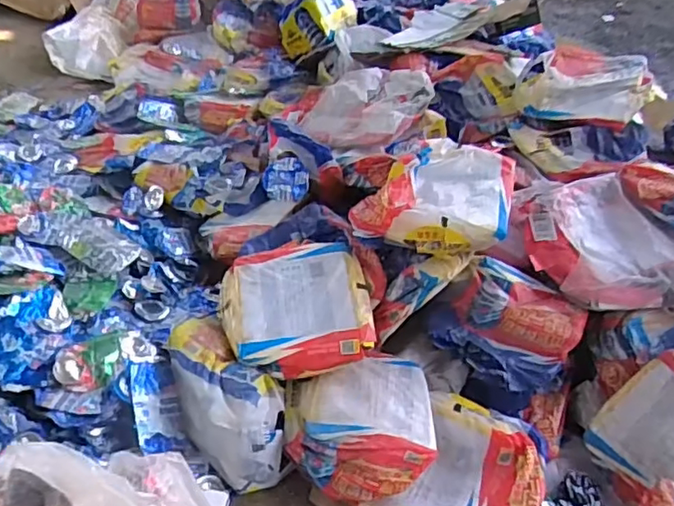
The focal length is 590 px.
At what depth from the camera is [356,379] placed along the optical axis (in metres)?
1.009

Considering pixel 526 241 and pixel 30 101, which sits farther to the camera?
pixel 30 101

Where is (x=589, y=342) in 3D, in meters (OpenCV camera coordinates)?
(0.444, 0.158, 1.050)

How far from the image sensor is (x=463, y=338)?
107.5 centimetres

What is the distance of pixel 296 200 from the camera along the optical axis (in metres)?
1.313

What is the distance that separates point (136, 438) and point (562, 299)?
75.8cm

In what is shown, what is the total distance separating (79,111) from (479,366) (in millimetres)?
1419

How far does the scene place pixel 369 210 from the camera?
1.088 metres

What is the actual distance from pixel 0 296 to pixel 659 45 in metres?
2.609

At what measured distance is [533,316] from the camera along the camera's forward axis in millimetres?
1023

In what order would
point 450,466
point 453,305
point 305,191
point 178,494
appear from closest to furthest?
point 178,494 → point 450,466 → point 453,305 → point 305,191

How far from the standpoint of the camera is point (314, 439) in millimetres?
925

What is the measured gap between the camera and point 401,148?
3.938ft

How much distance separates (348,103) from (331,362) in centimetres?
69.9

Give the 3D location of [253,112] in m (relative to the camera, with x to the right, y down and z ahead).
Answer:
(-0.244, -0.410, 1.727)

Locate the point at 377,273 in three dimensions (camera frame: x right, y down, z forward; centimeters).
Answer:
(7.3, 3.8, 108.5)

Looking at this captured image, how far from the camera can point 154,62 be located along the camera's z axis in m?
1.949

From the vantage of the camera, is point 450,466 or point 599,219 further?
point 599,219

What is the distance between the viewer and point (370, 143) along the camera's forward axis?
1.318 m

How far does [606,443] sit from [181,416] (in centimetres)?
70.4

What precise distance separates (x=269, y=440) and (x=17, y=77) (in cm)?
174.2

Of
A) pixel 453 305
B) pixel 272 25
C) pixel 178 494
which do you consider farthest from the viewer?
pixel 272 25

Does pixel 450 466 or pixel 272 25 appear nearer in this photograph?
pixel 450 466
